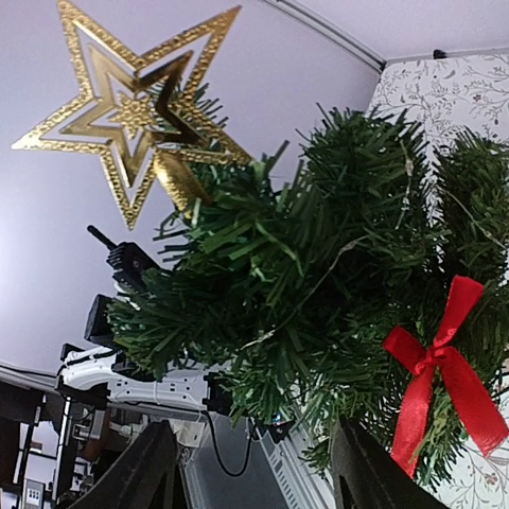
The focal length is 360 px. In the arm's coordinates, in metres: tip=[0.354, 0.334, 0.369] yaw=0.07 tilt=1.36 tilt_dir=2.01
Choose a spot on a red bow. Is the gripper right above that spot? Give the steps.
Red bow: pixel (481, 419)
Going straight down, the gripper lands at: (415, 439)
Offset right in the picture ≈ 0.039 m
Offset up in the picture ≈ -0.004 m
Picture right, in the arm's axes = (cos(yaw), sin(yaw)) = (cos(0.07), sin(0.07)) = (0.998, 0.070)
Picture up, in the arm's axes = (-sin(yaw), cos(yaw)) = (-0.070, 0.998)
Move = offset right · picture right + offset up · picture up = 0.039 · (0.998, 0.070) + (-0.004) · (-0.070, 0.998) = (0.039, -0.001) m
Goal = tip + move = (0.354, 0.334) + (0.039, -0.001) = (0.393, 0.333) m
Length of the move = √(0.039² + (-0.001)²) = 0.039 m
Lined up (within 0.02 m)? 0.039 ≥ 0.02, so no
